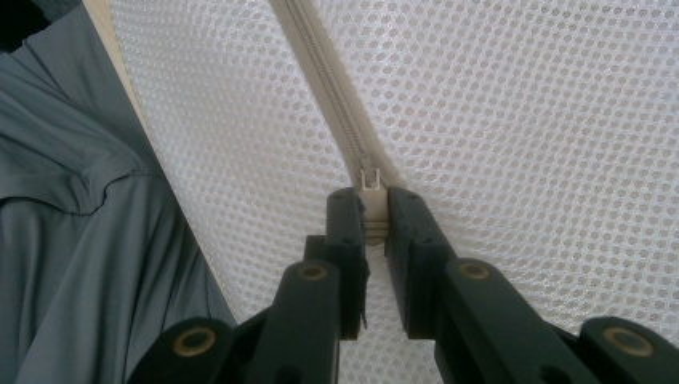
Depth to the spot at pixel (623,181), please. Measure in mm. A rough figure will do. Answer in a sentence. Seen from the camera, the spot at pixel (623,181) lies at a depth of 134 mm.
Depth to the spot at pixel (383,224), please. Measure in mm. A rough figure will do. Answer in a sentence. Seen from the camera, the spot at pixel (383,224) lies at a depth of 95 mm.
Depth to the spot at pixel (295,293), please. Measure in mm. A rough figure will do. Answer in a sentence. Seen from the camera, the spot at pixel (295,293) lies at a depth of 61 mm.
